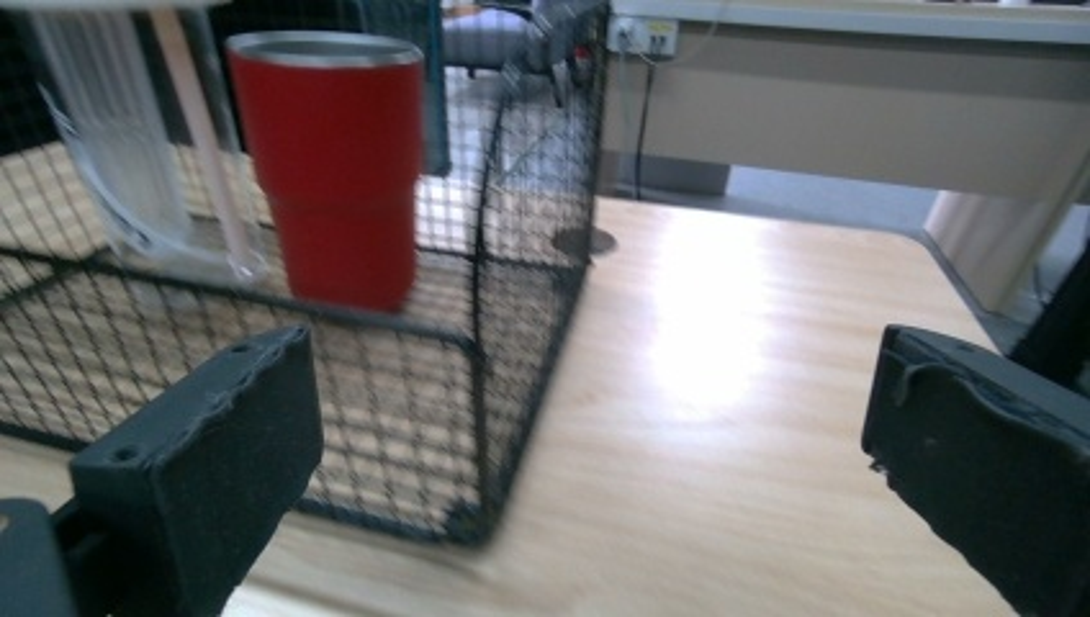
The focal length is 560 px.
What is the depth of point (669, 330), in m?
0.322
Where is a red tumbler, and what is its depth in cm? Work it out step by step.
Position in the image: (338, 165)
Endpoints: (255, 170), (417, 170)
Apparent span = 417 − 255 = 162 px
Real span ≈ 7.4 cm
Depth = focal length × real span ÷ apparent span = 560 × 7.4 ÷ 162 = 25.6 cm
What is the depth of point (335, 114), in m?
0.237
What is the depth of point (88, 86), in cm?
25.0
